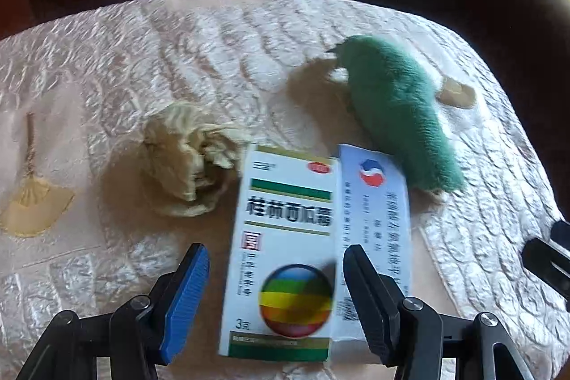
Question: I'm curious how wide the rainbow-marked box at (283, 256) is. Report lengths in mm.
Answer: I'd put it at 48 millimeters.

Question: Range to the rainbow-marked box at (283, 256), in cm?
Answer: Roughly 12 centimeters from the viewpoint.

